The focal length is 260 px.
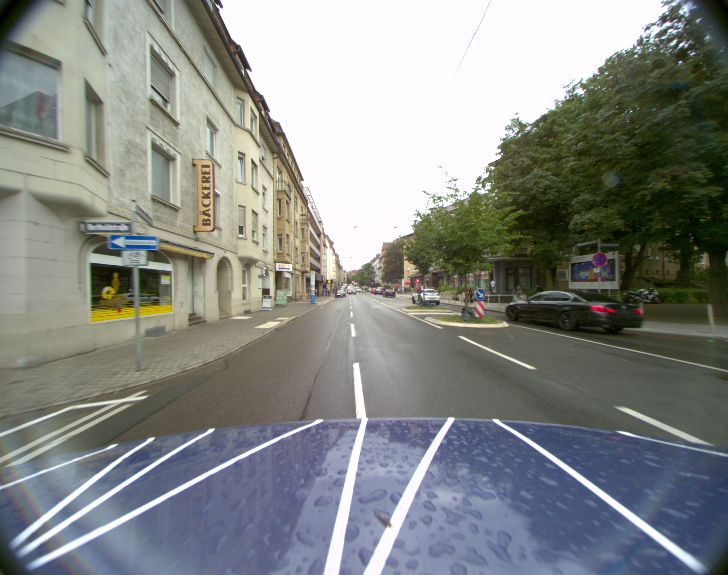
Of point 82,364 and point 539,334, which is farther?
point 539,334

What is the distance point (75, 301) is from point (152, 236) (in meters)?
3.16

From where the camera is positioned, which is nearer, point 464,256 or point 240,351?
point 240,351

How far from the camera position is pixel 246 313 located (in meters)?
15.9

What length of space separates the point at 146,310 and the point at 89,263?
223 cm

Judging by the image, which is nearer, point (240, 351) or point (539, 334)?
point (240, 351)

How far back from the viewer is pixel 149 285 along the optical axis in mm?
10142

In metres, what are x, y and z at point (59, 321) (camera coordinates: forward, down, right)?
(5.79, 0.70, -6.92)

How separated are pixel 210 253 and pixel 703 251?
21.2 metres

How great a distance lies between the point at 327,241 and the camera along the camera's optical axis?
2773 inches

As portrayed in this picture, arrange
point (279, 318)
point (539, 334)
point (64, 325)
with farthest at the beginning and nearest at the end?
1. point (279, 318)
2. point (539, 334)
3. point (64, 325)

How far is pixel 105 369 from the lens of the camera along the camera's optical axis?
5593 millimetres

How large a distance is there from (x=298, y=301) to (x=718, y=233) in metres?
30.1

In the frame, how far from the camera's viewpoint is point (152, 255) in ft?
17.2

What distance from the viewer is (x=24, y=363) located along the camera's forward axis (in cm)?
509

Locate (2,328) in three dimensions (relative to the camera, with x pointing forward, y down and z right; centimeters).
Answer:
(510, 76, -723)

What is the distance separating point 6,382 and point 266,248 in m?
16.4

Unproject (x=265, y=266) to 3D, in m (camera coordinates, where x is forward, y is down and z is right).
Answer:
(19.52, -1.84, -7.60)

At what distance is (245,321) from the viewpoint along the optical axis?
13264 millimetres

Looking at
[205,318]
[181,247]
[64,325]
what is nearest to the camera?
[64,325]

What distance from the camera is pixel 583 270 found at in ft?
50.4

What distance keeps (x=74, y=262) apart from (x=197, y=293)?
5.44 metres

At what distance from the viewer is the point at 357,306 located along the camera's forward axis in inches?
890
